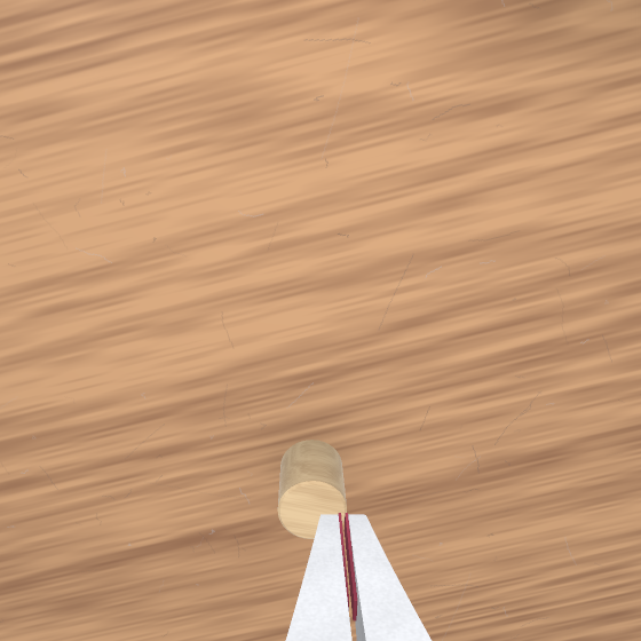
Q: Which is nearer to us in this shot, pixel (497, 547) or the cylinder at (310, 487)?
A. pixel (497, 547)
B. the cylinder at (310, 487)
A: B
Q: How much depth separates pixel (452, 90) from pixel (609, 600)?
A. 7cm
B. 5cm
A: A
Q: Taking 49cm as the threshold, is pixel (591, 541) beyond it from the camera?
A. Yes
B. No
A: B
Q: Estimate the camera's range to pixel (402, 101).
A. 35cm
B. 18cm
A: B
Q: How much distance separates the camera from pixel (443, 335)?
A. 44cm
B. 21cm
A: B
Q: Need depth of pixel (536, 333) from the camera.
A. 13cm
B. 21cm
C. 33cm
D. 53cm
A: B
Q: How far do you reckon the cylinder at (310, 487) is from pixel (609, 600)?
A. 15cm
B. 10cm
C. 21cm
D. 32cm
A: A
